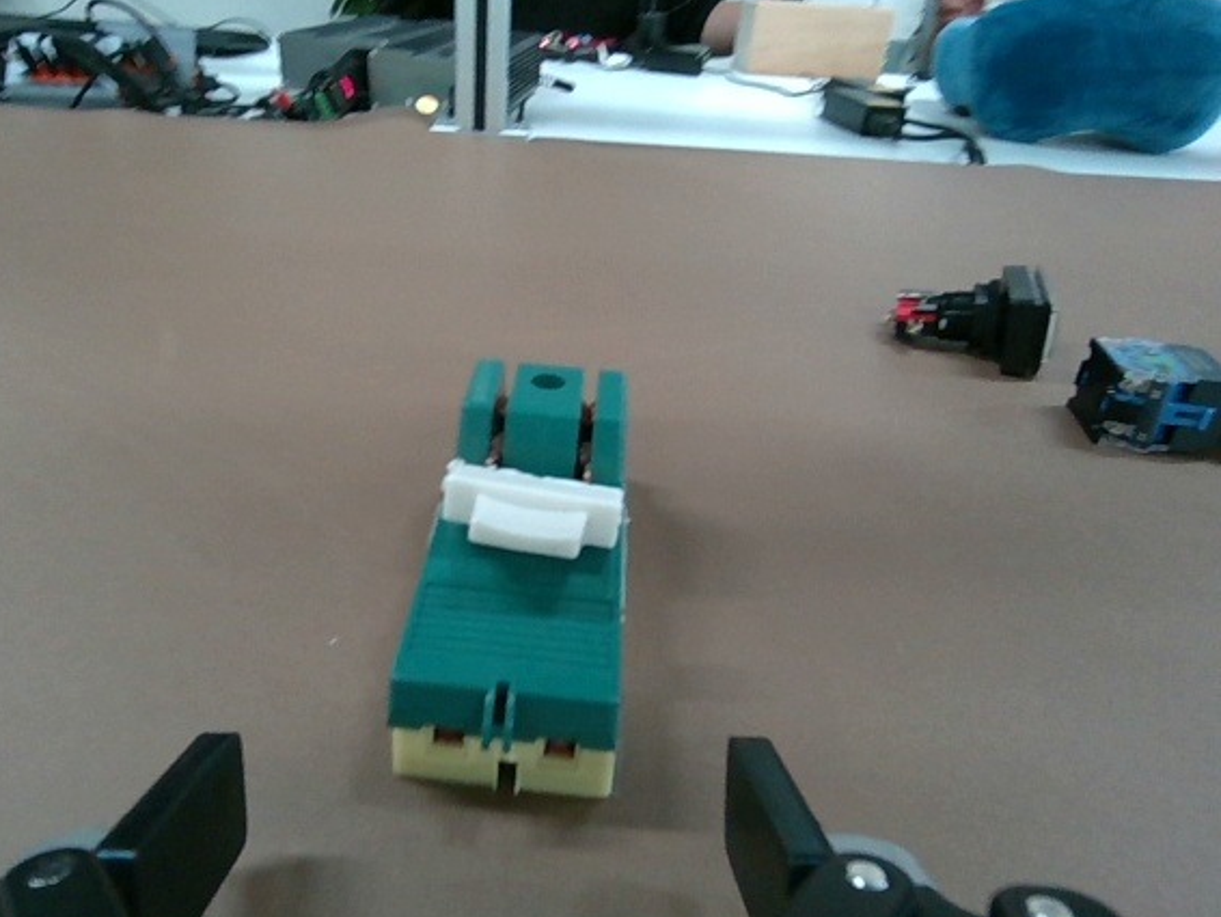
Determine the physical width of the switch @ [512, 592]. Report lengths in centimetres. ~4.2 centimetres
